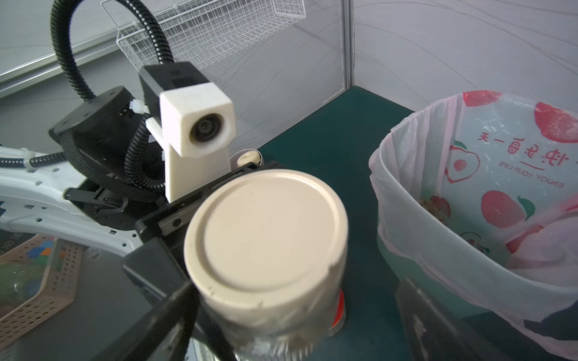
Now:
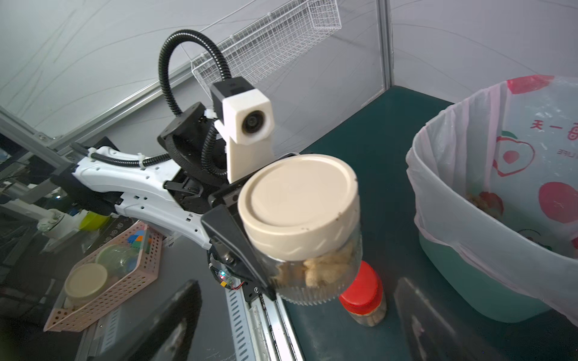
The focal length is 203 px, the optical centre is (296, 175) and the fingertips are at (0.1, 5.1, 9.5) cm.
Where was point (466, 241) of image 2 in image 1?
[428, 254]
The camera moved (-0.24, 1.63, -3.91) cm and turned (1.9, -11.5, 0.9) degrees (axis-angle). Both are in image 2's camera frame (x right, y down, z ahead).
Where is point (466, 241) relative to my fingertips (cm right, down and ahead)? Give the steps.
Same point in image 1: (428, 254)
Lens distortion: small
Corrected for the turn = (428, 254) rotated by (-1.9, 11.5, -0.9) degrees = (500, 274)
Parallax in x = 500 - 466 = 34 px
Pixels from centre = 500 - 296 = 204 px
Depth = (focal length · move right - pixels from centre · move ahead) / parallax = (203 · (-0.24) - 204 · (-3.91)) / 34 = (-48.72 - (-797.64)) / 34 = 748.92 / 34 = 22.0 cm
Right of the camera ≈ 18.4 cm
Down from the camera ≈ 6.6 cm
From the fingertips = (right, down, depth) - fingertips = (18.4, 6.6, 22.0) - (0.1, 5.1, 9.5) = (18.3, 1.5, 12.5) cm
Would the fingertips close on that exact spot? no
